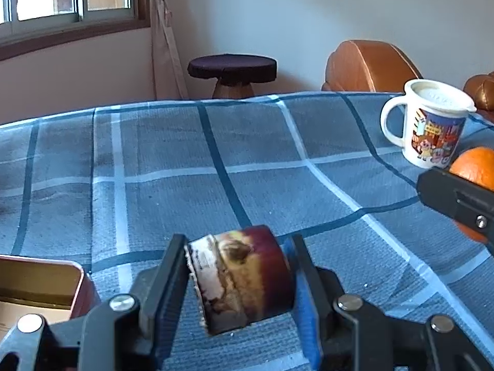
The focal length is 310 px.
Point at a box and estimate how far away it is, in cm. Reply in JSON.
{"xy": [43, 283], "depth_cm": 16.2}
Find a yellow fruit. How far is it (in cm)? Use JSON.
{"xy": [486, 167], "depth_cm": 10.7}
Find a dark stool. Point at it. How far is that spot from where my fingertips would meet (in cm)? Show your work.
Where the fingertips would meet: pixel (235, 245), depth ≈ 13.1 cm
Dark stool: pixel (235, 72), depth ≈ 191.6 cm
Ahead = object depth - fingertip depth = 191.6 - 13.1 = 178.5 cm
Right of the fingertips ≈ -0.5 cm
Down from the fingertips ≈ -60.6 cm
Distance = sqrt(ahead^2 + right^2 + down^2) = sqrt(178.5^2 + (-0.5)^2 + (-60.6)^2) = 188.5 cm
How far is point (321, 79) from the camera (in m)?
2.357
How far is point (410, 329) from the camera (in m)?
0.067
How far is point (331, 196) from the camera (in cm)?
29.9
